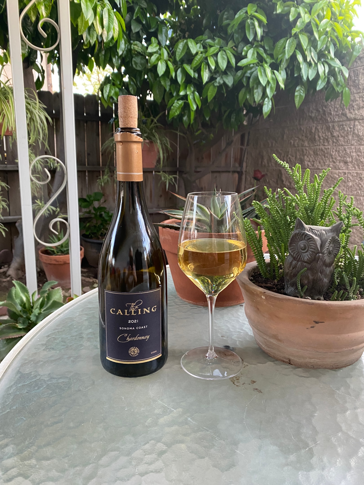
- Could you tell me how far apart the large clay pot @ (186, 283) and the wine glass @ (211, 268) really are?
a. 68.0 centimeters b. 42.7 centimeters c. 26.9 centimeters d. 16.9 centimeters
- d
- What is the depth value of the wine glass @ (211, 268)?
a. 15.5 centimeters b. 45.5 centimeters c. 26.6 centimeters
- b
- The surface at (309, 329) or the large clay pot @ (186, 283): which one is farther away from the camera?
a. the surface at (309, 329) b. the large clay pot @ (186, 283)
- b
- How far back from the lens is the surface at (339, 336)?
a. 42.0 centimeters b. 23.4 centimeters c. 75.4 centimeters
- a
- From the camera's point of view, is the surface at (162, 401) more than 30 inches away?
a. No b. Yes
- a
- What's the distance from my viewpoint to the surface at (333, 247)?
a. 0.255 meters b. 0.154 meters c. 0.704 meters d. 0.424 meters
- d
